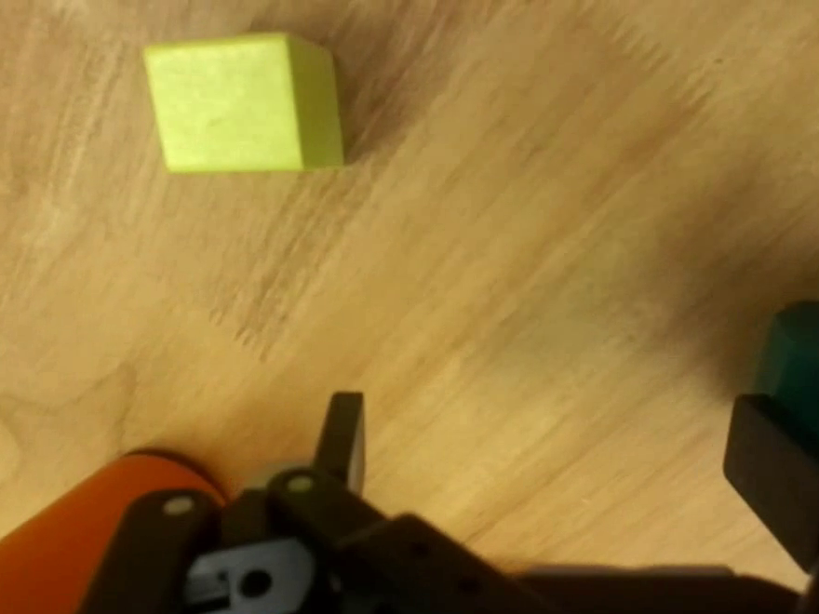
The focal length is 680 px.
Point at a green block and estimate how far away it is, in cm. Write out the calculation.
Pixel: (243, 89)
Edges: (156, 114), (336, 95)
Size in the image = sqrt((336 - 156)^2 + (114 - 95)^2) = 181 px
Real size: about 4.2 cm
Distance = focal length * real size / size in the image = 680 * 4.2 / 181 = 15.8 cm
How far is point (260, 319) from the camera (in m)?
0.205
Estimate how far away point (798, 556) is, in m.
0.132
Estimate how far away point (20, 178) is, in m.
0.202
